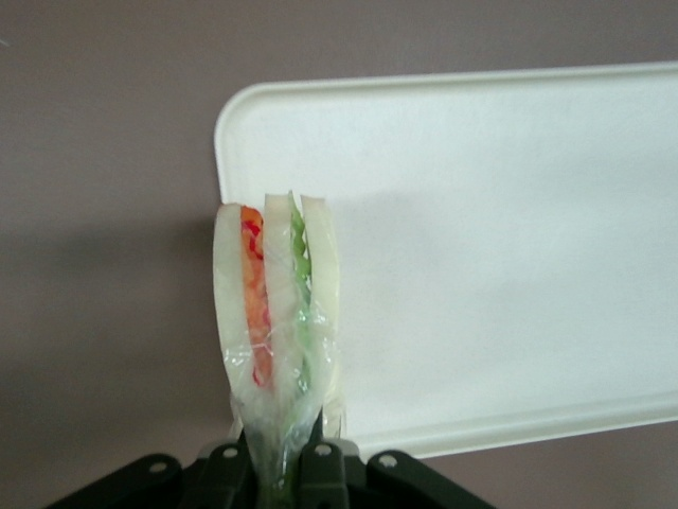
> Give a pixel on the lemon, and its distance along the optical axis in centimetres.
This photo doesn't show any lemon.
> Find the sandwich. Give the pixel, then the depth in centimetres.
<279, 308>, 13.5 cm
